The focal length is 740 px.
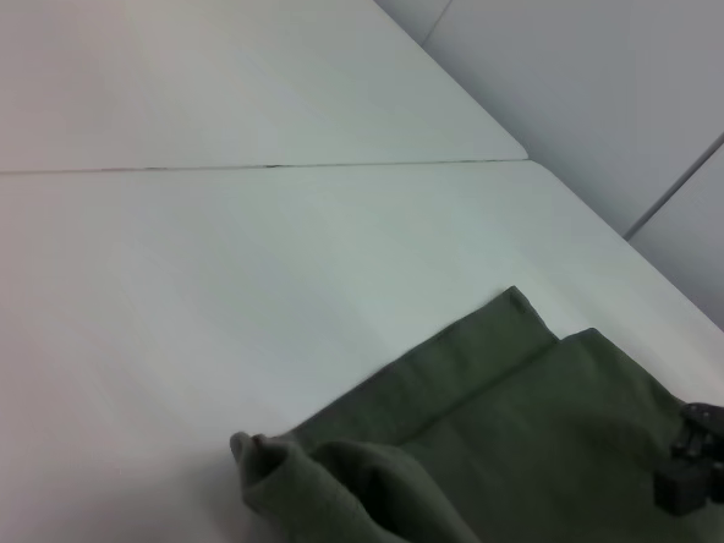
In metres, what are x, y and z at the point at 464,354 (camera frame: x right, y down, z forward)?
(0.071, 0.058, 0.523)

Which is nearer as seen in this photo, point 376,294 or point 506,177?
point 376,294

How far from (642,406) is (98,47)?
19.19 inches

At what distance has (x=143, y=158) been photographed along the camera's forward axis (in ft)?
1.611

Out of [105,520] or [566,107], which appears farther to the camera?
[566,107]

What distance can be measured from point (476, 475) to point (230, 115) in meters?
0.342

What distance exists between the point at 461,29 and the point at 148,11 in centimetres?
50.9

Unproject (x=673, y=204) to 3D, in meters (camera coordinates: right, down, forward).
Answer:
(0.368, -0.079, 0.897)

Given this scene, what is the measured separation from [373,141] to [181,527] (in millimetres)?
478

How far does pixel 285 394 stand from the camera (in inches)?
15.79

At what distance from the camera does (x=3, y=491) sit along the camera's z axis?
28.4 cm

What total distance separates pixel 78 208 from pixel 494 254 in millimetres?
377

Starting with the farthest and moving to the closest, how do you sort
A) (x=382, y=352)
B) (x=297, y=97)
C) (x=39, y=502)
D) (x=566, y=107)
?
(x=566, y=107)
(x=297, y=97)
(x=382, y=352)
(x=39, y=502)

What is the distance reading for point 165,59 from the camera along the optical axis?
0.610m

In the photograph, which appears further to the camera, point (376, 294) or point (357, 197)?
point (357, 197)

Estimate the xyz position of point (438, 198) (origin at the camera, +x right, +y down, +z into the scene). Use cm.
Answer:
(7.2, -6.8, 70.1)

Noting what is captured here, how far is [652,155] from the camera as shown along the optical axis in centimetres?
90.4

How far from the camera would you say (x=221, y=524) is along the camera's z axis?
32.2 centimetres

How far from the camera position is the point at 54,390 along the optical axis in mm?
327

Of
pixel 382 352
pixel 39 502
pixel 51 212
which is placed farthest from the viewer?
pixel 382 352

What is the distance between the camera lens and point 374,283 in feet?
1.741

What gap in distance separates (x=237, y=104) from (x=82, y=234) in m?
0.247

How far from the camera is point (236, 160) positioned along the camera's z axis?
553mm
